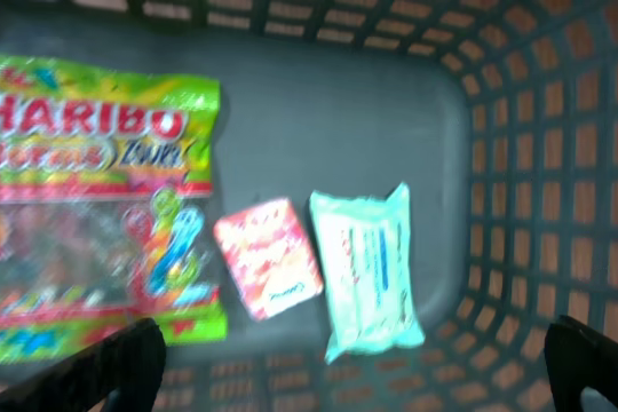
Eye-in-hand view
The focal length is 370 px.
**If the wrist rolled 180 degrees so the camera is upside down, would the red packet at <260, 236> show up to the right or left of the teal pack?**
right

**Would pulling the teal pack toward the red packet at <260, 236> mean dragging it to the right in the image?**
no

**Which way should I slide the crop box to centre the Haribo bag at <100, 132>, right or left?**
left

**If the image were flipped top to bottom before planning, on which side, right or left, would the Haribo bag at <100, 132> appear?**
left

